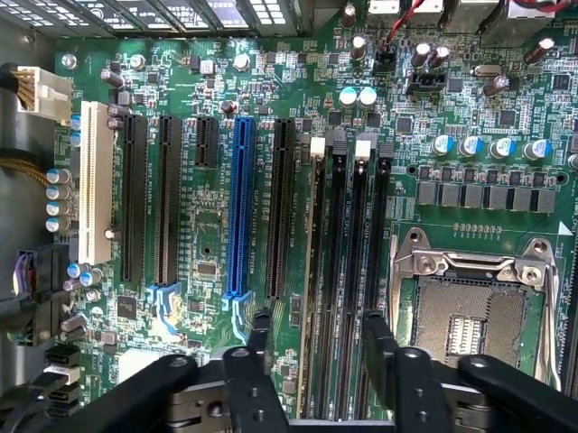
**Question:** Out of the spot at pixel (38, 400) and the thin edge-on strip @ (308, 271), which one is the farther away? Reply in plain English.
**Answer:** Checking the spot at pixel (38, 400) against the thin edge-on strip @ (308, 271), the farther from the camera turns out to be the spot at pixel (38, 400).

**Question:** Range to the processor socket @ (470, 307), in centimeters? Reply in plain English.
**Answer:** The processor socket @ (470, 307) sits 17.0cm from the camera.

**Question:** Tell me the distance from the viewpoint to the spot at pixel (30, 86). (Unit: centimeters) Reply in plain English.
**Answer:** The distance between the lens and the spot at pixel (30, 86) is 17.4cm.

**Question:** Which of the two, the spot at pixel (175, 309) or the spot at pixel (447, 167), is further from the camera? Reply in plain English.
**Answer:** Comparing the spot at pixel (447, 167) and the spot at pixel (175, 309), the more distant object is the spot at pixel (175, 309).

